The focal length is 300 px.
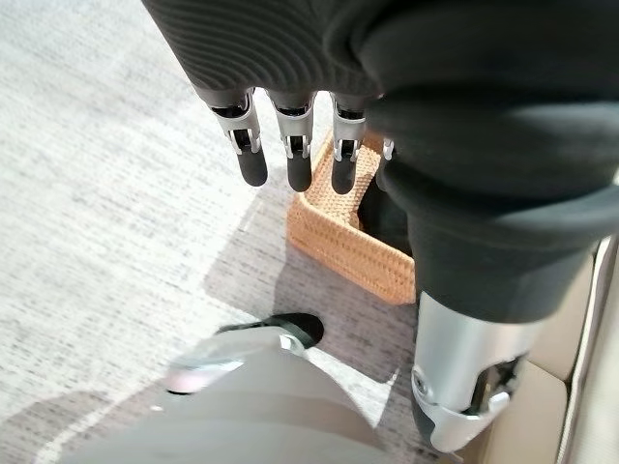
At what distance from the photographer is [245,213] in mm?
576

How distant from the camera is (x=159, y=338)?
1.604 feet

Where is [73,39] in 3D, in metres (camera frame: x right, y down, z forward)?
(-0.482, -0.420, 0.583)

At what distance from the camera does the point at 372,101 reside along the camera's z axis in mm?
58

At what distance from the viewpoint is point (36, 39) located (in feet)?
1.858

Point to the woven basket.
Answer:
[348,253]

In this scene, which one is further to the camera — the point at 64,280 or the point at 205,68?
the point at 64,280

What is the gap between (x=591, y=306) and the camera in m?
0.415

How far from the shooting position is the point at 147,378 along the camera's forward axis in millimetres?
471

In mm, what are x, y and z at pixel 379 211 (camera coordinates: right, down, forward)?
(99, -60, 461)

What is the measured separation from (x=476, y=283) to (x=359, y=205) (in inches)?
17.91

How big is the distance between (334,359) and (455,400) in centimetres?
49.7

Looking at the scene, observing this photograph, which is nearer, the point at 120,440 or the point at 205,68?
the point at 205,68

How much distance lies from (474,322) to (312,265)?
51.8cm

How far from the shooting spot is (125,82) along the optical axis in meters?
0.586

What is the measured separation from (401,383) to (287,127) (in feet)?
1.816

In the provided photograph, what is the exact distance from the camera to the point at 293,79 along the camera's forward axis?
0.246 ft

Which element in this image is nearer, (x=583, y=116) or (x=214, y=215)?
(x=583, y=116)
